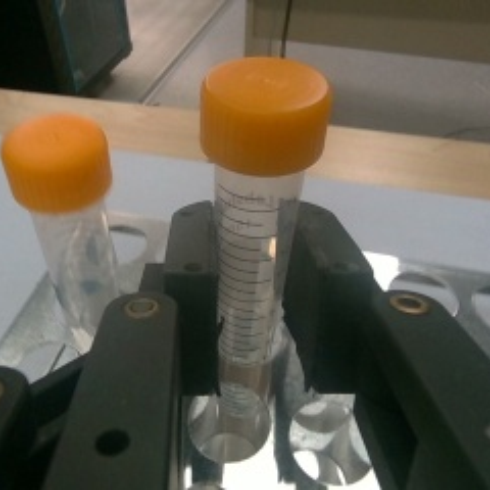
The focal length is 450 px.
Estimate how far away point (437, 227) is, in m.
0.253
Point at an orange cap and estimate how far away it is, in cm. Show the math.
Pixel: (264, 94)
Endpoints: (201, 116), (327, 116)
Apparent span = 327 - 201 = 126 px
Real span: about 1.8 cm
Distance = focal length * real span / apparent span = 450 * 1.8 / 126 = 6.4 cm
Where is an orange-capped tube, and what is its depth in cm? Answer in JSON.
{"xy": [54, 154], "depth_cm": 8.6}
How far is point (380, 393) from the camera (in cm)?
7.1
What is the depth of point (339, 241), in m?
0.082
